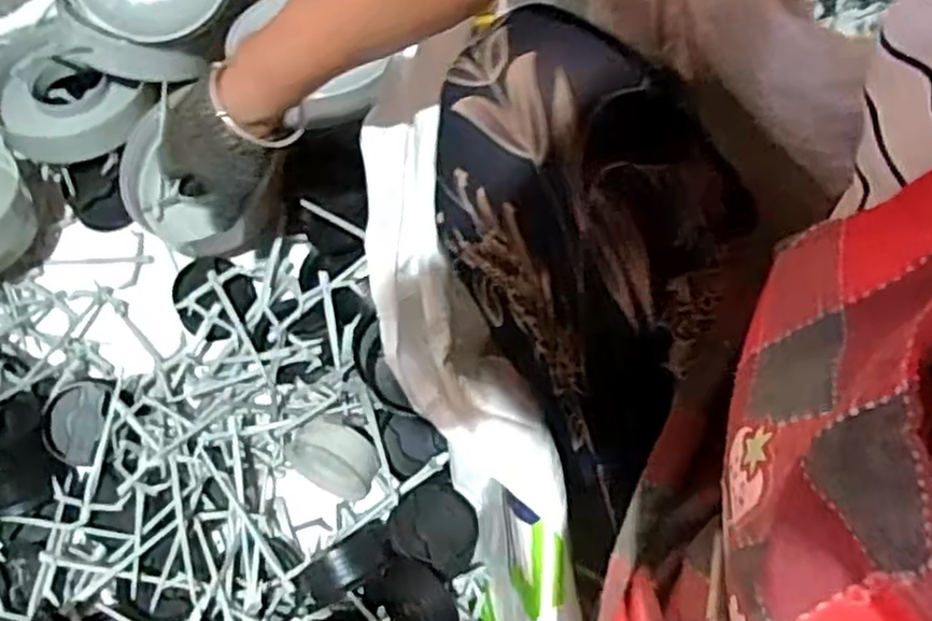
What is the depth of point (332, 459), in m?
0.60
